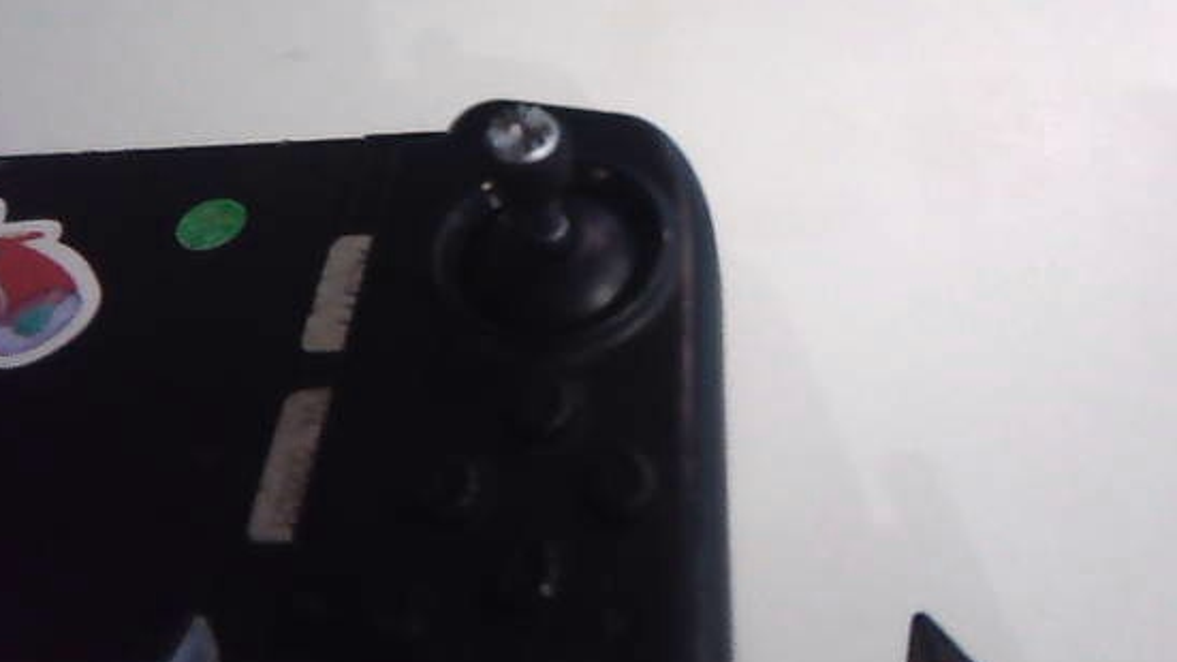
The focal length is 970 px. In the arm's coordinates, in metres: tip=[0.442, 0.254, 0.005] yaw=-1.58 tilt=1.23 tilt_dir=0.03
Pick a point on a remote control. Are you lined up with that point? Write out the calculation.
Remote control: at (366, 404)
Spot straight below the gripper: (556, 624)
Offset right in the picture ~ -0.024 m
Offset up in the picture ~ 0.026 m
Picture right, in the arm's axes = (cos(yaw), sin(yaw)) = (cos(-1.58), sin(-1.58)) = (-0.009, -1.000)
Picture up, in the arm's axes = (-sin(yaw), cos(yaw)) = (1.000, -0.009)
Move = offset right * picture right + offset up * picture up = -0.024 * (-0.009, -1.000) + 0.026 * (1.000, -0.009) = (0.026, 0.024) m
New position = tip + move = (0.442, 0.254) + (0.026, 0.024) = (0.468, 0.278) m
Distance to move = sqrt(0.026**2 + 0.024**2) = 0.035 m
Lined up (within 0.02 m)? 0.035 >= 0.02, so no
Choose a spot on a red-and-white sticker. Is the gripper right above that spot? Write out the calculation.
Red-and-white sticker: at (24, 293)
Spot straight below the gripper: (556, 624)
Offset right in the picture ~ -0.075 m
Offset up in the picture ~ 0.044 m
Picture right, in the arm's axes = (cos(yaw), sin(yaw)) = (cos(-1.58), sin(-1.58)) = (-0.009, -1.000)
Picture up, in the arm's axes = (-sin(yaw), cos(yaw)) = (1.000, -0.009)
Move = offset right * picture right + offset up * picture up = -0.075 * (-0.009, -1.000) + 0.044 * (1.000, -0.009) = (0.045, 0.075) m
New position = tip + move = (0.442, 0.254) + (0.045, 0.075) = (0.487, 0.329) m
Distance to move = sqrt(0.045**2 + 0.075**2) = 0.087 m
Lined up (within 0.02 m)? 0.087 >= 0.02, so no
